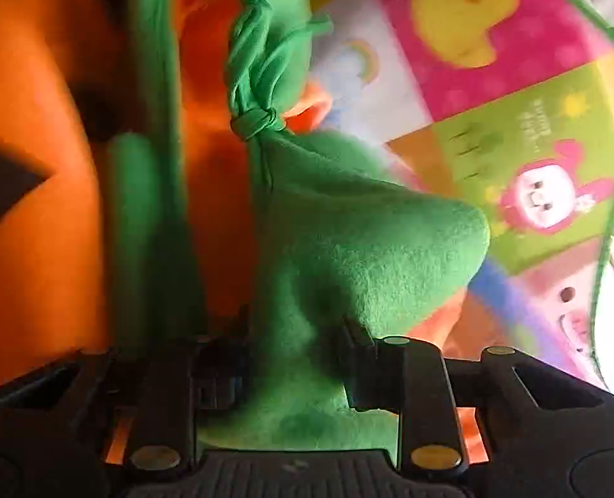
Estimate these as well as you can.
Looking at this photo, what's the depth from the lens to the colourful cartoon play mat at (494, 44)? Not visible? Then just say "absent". 42.6 centimetres
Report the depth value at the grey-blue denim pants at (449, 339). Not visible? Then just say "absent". absent
